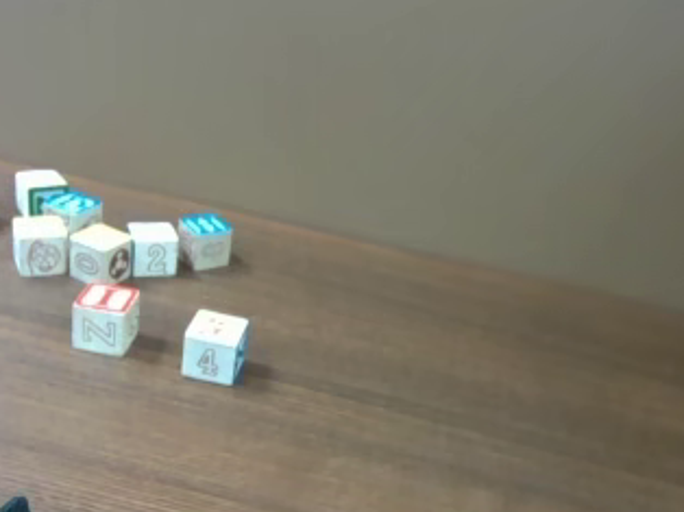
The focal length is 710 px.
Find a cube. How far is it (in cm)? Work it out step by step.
Pixel: (216, 334)
Endpoints: (208, 379), (222, 315)
Span in pixels = √((222 − 208)² + (379 − 315)²) = 66 px
Physical span ≈ 3.7 cm
Distance from the camera = focal length × physical span ÷ span in pixels = 710 × 3.7 ÷ 66 = 39.8 cm
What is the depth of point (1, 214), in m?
0.54
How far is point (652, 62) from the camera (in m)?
0.55
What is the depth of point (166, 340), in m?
0.43
